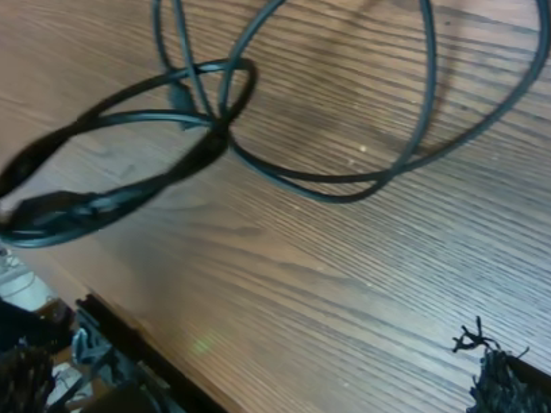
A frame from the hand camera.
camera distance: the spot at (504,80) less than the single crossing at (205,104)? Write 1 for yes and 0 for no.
1
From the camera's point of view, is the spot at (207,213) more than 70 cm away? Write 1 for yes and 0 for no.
0
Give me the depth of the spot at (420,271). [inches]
roughly 9.1 in
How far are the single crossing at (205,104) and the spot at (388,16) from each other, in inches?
roughly 5.3 in
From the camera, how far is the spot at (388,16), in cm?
roughly 20.3 cm
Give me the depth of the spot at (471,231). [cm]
roughly 20.9 cm
